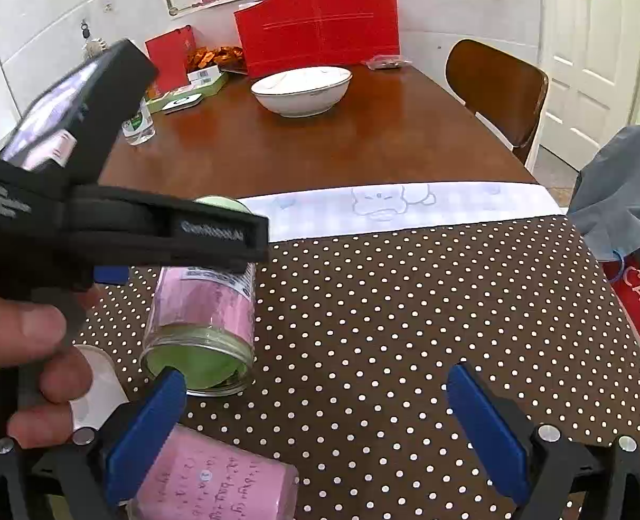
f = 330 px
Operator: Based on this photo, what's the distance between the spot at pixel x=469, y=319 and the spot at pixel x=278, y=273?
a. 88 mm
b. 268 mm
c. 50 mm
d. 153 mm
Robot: d. 153 mm
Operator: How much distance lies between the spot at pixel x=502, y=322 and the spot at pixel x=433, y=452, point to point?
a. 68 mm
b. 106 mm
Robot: b. 106 mm
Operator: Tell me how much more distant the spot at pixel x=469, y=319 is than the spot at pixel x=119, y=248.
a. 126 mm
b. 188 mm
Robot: a. 126 mm
